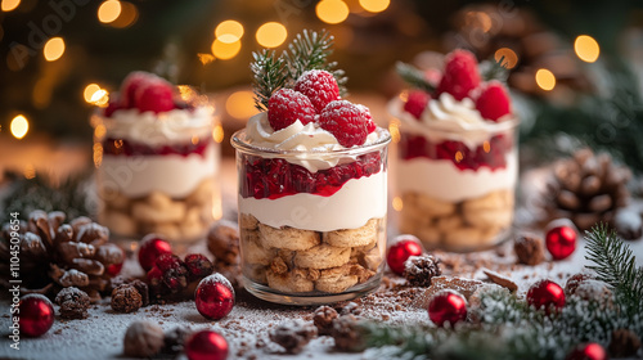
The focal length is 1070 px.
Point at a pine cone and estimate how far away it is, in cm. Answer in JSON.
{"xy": [587, 189], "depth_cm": 62.9}
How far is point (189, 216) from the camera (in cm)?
62.1
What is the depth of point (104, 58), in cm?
74.2
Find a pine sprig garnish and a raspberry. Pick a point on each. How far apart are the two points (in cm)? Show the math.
Pine sprig garnish: at (268, 76), depth ≈ 51.9 cm
Raspberry: at (459, 75), depth ≈ 59.3 cm
Difference in the image plane ≈ 10.2 cm
Depth difference = 59.3 − 51.9 = 7.4 cm
Straight-line distance = √(difference in the image plane² + depth difference²) = √(10.2² + 7.4²) = 12.6 cm
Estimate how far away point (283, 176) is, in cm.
49.4
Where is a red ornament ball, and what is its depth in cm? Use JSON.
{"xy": [215, 297], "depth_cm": 49.6}
